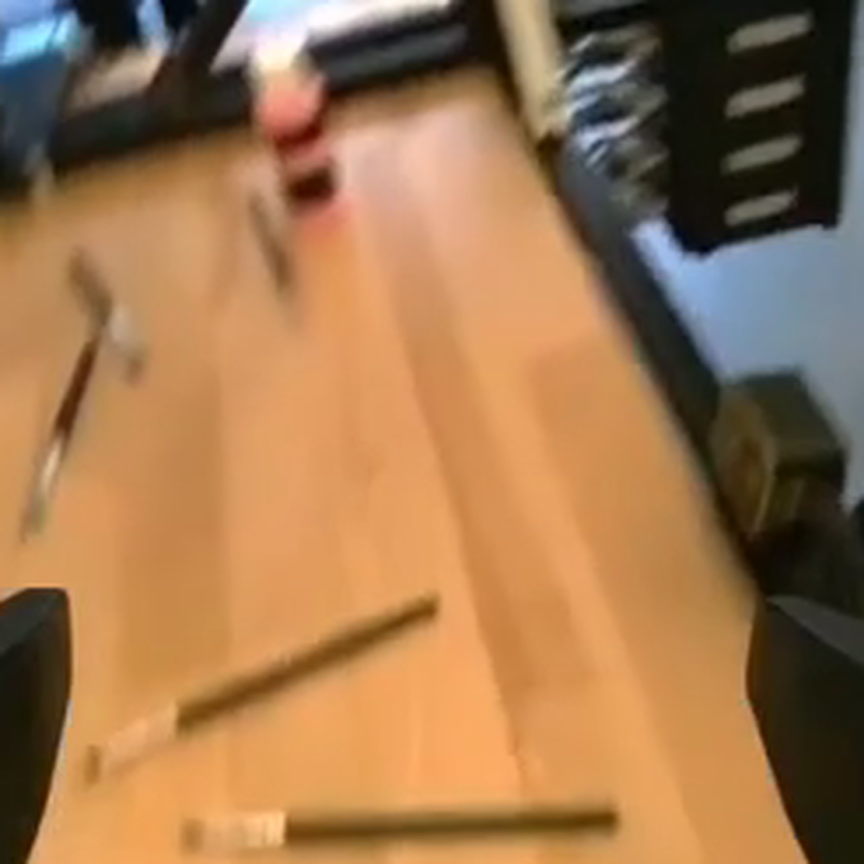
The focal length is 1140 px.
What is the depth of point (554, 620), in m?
0.41
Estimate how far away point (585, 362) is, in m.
0.51
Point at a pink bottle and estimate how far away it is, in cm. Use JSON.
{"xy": [285, 82], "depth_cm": 58.8}
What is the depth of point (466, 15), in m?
0.73
